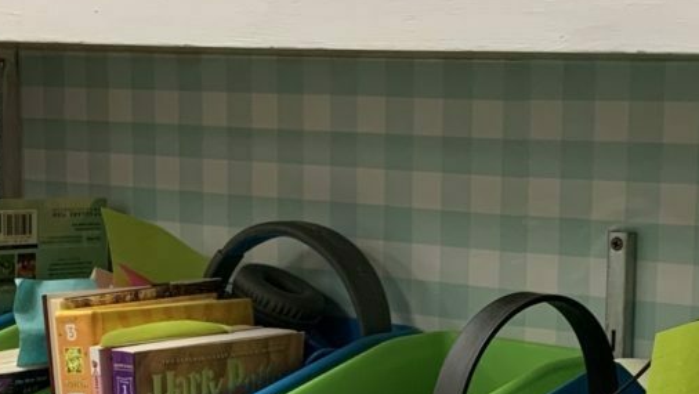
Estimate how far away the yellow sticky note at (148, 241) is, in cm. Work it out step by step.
Edges: (102, 218), (209, 257)
True size across the line of sight ≈ 11.1 cm
Size in the image = sqrt((209 - 102)^2 + (257 - 218)^2) = 114 px
Focal length ≈ 1620 px
Depth = focal length * true size / size in the image = 1620 * 11.1 / 114 = 157.7 cm
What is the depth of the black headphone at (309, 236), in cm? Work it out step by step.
Edges: (212, 255), (391, 321)
True size across the line of sight ≈ 17.5 cm
Size in the image = sqrt((391 - 212)^2 + (321 - 255)^2) = 191 px
Depth = focal length * true size / size in the image = 1620 * 17.5 / 191 = 148.4 cm
